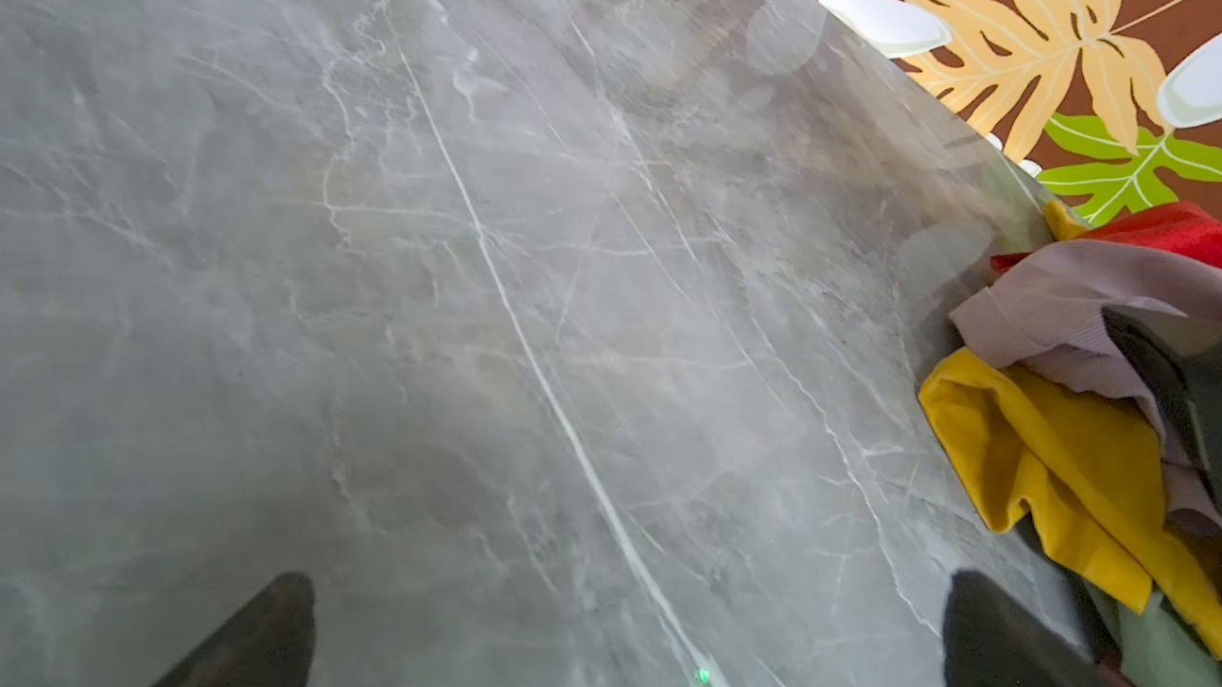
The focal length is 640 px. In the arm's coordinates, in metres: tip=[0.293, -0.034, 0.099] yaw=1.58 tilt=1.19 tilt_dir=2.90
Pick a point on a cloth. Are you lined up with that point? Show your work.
Cloth: pixel (1056, 453)
Where the gripper would land if it went straight down: (429, 682)
Gap right in the image ≈ 0.257 m
Gap up in the image ≈ 0.087 m
Image right, in the arm's axes = (cos(yaw), sin(yaw)) = (cos(1.58), sin(1.58)) = (-0.009, 1.000)
Image up, in the arm's axes = (-sin(yaw), cos(yaw)) = (-1.000, -0.009)
Move = gap right * image right + gap up * image up = 0.257 * (-0.009, 1.000) + 0.087 * (-1.000, -0.009) = (-0.089, 0.256) m
Target = tip + move = (0.293, -0.034) + (-0.089, 0.256) = (0.204, 0.222) m
Distance to move = sqrt((-0.089)^2 + 0.256^2) = 0.271 m
Lined up (within 0.02 m)? 0.271 >= 0.02, so no
